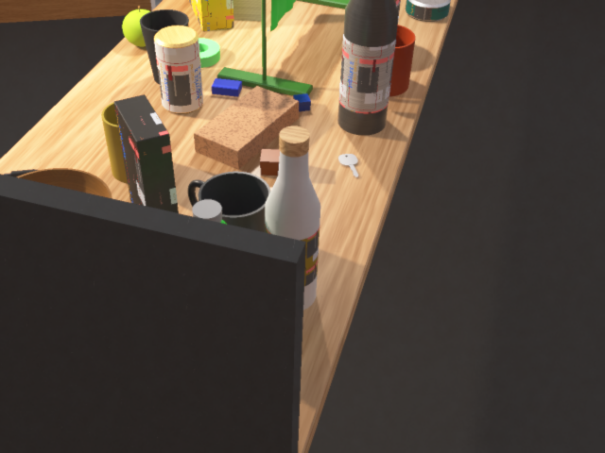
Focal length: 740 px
Estimate the true distance between point (570,239) and the box at (246,126). Roughly is fine. Answer: Approximately 1.6 m
Estimate the true distance between the block at (226,87) and point (420,20). Roughly is fine. Answer: Approximately 0.5 m
Estimate the true distance between the can at (179,69) and the key at (349,162). Roughly is fine. Answer: Approximately 0.3 m
Estimate the true distance between point (393,93) and point (137,32). Roughly is fine. Answer: Approximately 0.5 m
